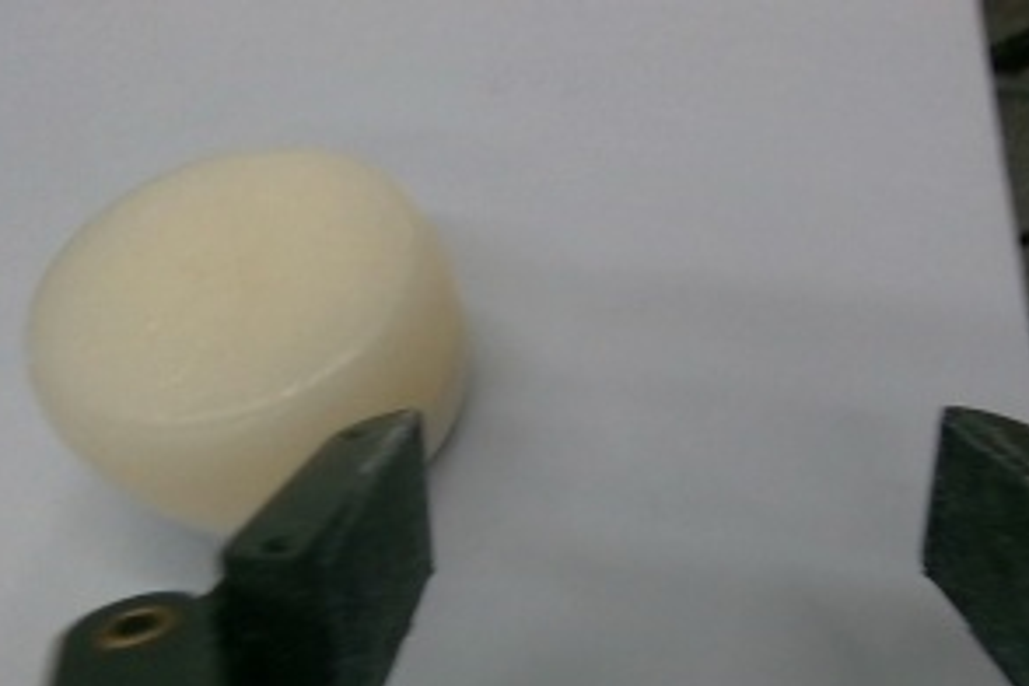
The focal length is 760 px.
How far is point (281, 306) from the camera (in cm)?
11.2
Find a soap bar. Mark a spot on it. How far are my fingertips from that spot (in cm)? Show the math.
Where the fingertips would meet: at (678, 463), depth ≈ 11.2 cm
Soap bar: at (246, 323), depth ≈ 11.0 cm
Ahead = object depth - fingertip depth = 11.0 - 11.2 = -0.2 cm
Right of the fingertips ≈ -6.3 cm
Down from the fingertips ≈ -2.0 cm
Distance = √(ahead² + right² + down²) = √((-0.2)² + (-6.3)² + (-2.0)²) = 6.6 cm
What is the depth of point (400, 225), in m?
0.122
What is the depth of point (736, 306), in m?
0.149
